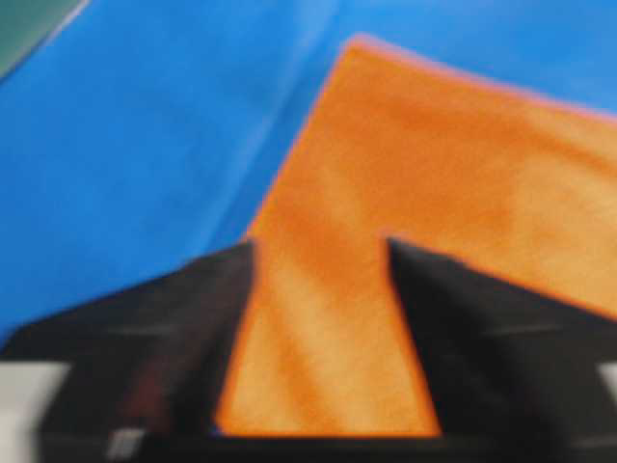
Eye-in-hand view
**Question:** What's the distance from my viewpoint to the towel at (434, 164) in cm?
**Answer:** 37.5 cm

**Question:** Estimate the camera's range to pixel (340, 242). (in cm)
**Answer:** 34.1 cm

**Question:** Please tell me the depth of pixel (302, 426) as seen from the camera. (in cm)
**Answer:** 28.5 cm

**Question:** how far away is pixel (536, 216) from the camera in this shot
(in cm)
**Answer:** 35.4 cm

